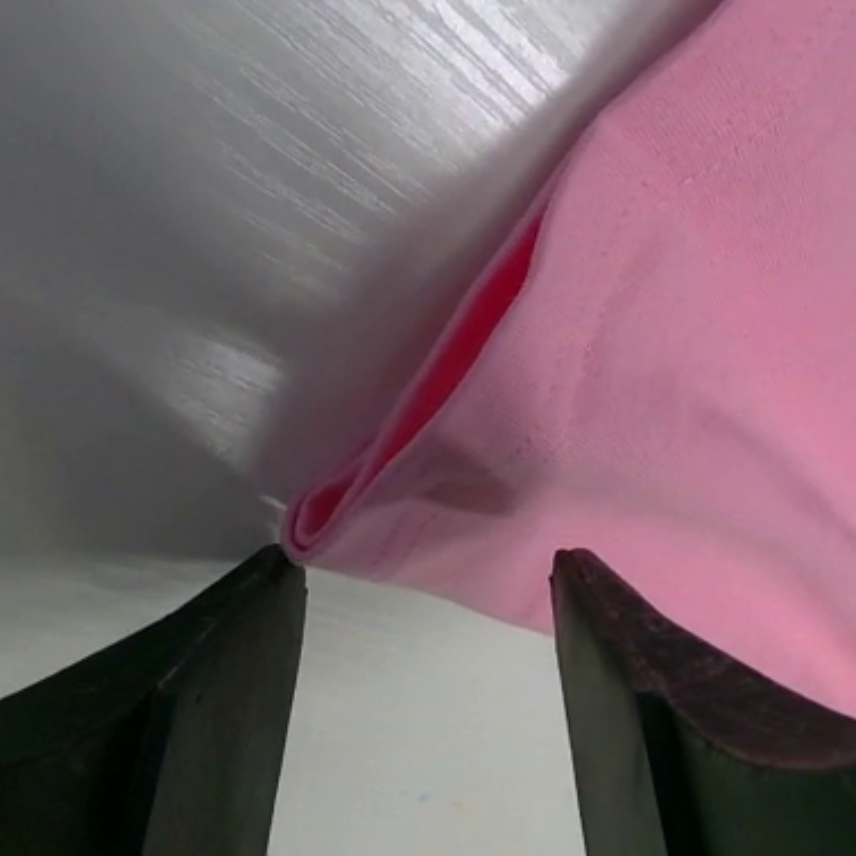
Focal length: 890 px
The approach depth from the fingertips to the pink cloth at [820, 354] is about 5.4 centimeters.
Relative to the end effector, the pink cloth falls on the right.
